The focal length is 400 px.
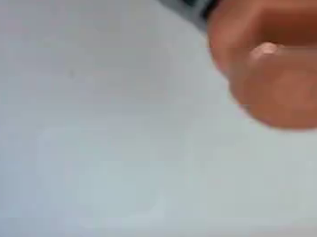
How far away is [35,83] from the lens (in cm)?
32.1

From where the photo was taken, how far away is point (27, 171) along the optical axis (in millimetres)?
329

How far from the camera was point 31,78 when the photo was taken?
12.64 inches

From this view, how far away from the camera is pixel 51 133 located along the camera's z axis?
1.064 feet

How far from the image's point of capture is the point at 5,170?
1.085 feet

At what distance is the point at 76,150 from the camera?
1.062 feet
